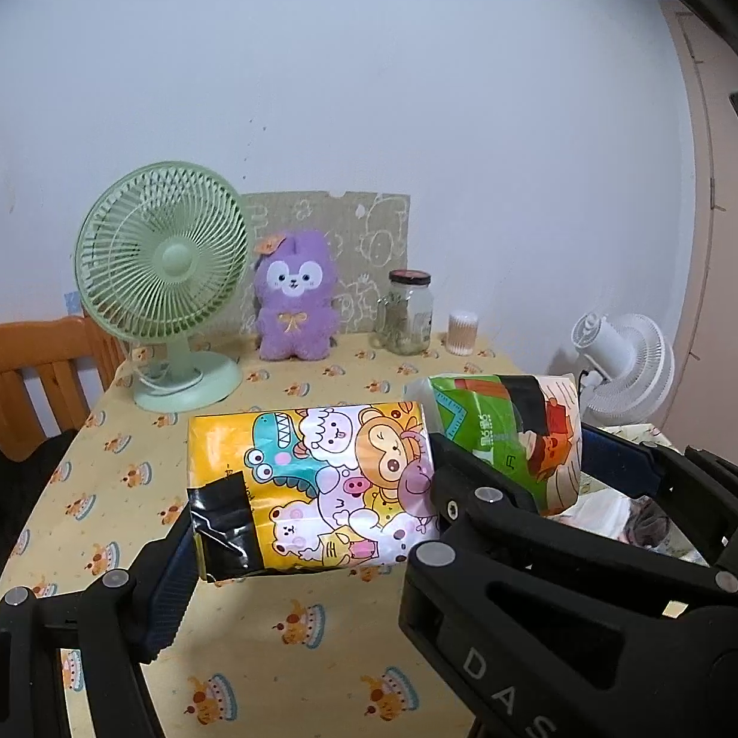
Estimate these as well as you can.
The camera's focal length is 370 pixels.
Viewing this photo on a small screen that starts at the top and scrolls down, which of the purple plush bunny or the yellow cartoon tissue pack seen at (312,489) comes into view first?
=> The purple plush bunny.
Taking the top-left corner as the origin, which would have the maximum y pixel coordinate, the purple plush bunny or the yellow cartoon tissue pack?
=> The yellow cartoon tissue pack.
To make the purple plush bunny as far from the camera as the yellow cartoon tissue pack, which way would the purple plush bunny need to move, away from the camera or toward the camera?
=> Toward the camera.
